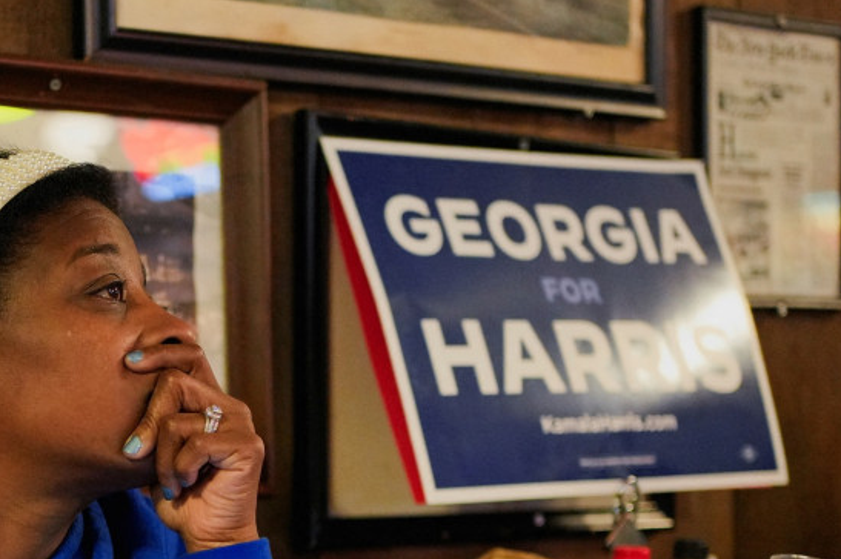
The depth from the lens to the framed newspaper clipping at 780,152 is 173.5 cm.
